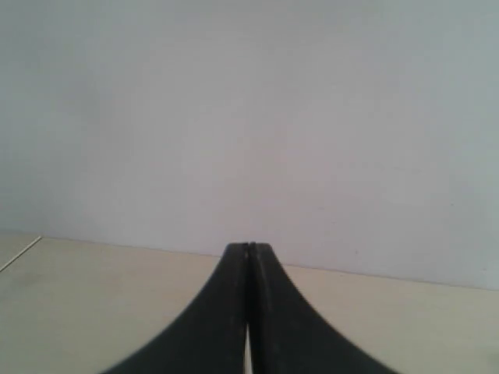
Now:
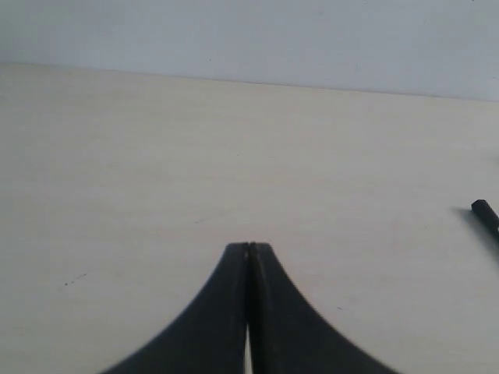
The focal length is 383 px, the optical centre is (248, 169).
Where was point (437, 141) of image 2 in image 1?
[436, 338]
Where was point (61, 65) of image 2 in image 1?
[99, 244]
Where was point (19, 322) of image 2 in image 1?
out of view
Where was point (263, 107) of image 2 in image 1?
hidden
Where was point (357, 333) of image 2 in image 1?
out of view
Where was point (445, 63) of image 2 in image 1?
[437, 257]
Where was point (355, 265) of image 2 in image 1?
out of view
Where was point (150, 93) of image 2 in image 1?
[172, 273]
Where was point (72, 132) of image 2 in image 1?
[100, 317]
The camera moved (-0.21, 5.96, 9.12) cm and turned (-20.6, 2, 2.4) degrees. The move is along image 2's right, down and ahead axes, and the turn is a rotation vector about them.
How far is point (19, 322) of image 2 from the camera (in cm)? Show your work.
Match in image 1: out of view, so can't triangulate
Depth by eye ~ 28.0 cm
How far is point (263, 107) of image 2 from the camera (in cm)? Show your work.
Match in image 1: hidden, so can't triangulate
Depth by eye ~ 58.8 cm
